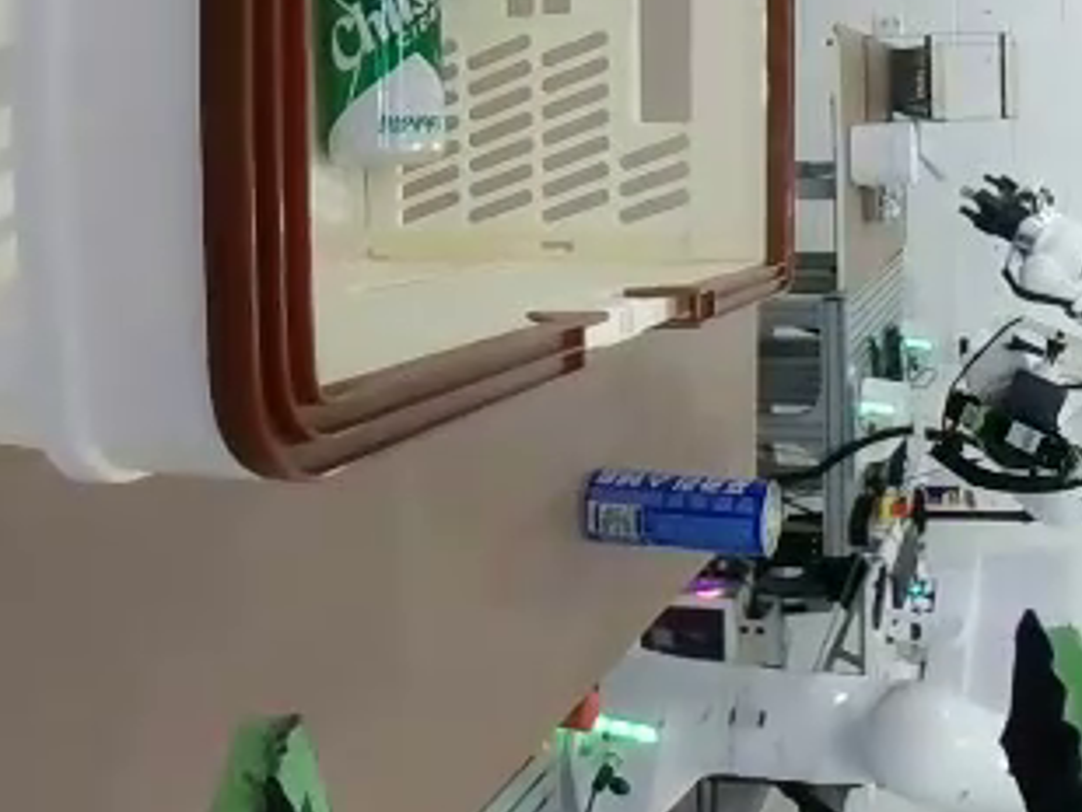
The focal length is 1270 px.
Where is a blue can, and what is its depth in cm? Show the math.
Pixel: (635, 505)
Edge pixels: (585, 505), (784, 521)
Apparent size = sqrt((784 - 585)**2 + (521 - 505)**2) = 200 px
Actual size ~ 13.7 cm
Distance from the camera = focal length * actual size / apparent size = 1270 * 13.7 / 200 = 87.0 cm
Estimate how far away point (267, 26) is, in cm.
17.6
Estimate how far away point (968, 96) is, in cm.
309.3
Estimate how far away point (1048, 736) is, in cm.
14.0
